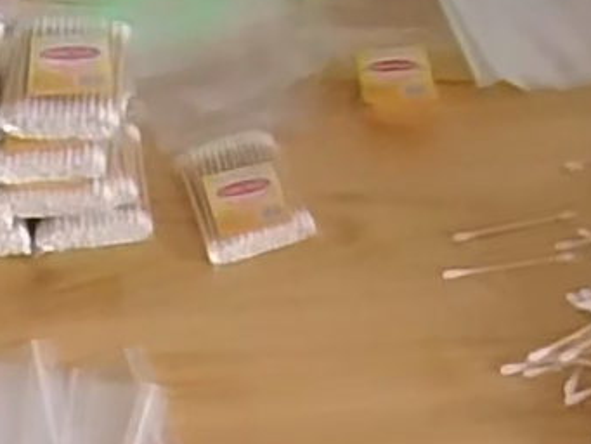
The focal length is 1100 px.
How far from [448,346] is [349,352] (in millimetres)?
51

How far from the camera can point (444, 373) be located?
54.4 centimetres

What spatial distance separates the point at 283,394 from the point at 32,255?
153mm

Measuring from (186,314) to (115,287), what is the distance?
0.137 ft

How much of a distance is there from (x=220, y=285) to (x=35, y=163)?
0.110 metres

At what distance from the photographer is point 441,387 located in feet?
1.769

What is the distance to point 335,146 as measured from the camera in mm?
625

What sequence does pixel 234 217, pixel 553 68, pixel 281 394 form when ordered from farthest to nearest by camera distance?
pixel 553 68 → pixel 234 217 → pixel 281 394

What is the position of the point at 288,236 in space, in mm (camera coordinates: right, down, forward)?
(-3, 8, 581)

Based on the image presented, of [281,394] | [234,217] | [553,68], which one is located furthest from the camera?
[553,68]

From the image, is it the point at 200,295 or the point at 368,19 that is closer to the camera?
the point at 200,295

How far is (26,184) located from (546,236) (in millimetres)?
273

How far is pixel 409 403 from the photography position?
0.534m

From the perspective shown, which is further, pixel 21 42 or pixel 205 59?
pixel 205 59

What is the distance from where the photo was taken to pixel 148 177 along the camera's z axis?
0.604 meters

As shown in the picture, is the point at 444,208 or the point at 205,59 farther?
the point at 205,59

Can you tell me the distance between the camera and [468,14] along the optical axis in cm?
67.6

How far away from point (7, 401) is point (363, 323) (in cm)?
17.5

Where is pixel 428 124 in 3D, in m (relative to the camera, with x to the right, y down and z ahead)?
(0.076, -0.056, 0.626)

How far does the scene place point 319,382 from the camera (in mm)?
534

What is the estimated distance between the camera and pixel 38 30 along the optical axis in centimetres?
57.1

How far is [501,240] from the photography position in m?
0.593

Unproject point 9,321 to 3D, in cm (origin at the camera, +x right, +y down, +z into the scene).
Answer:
(-14.1, 4.9, 55.4)
